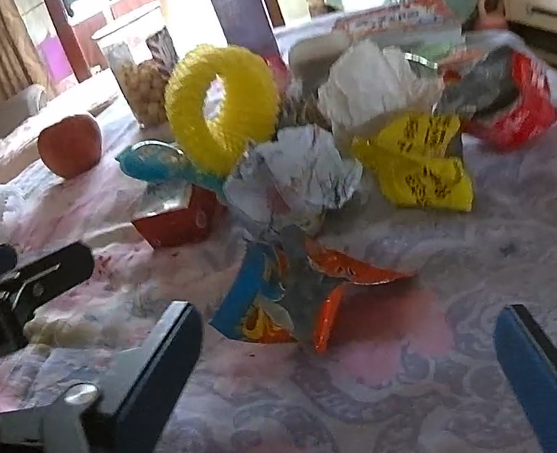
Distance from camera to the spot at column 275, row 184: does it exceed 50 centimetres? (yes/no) No.
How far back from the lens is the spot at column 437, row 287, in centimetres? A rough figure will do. About 17 centimetres.
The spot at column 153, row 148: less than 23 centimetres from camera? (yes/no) No.
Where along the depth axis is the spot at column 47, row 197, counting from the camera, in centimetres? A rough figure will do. About 46 centimetres.
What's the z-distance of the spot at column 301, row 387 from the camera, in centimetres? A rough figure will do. About 16 centimetres.
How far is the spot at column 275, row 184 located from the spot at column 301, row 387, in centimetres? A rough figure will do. About 11 centimetres.
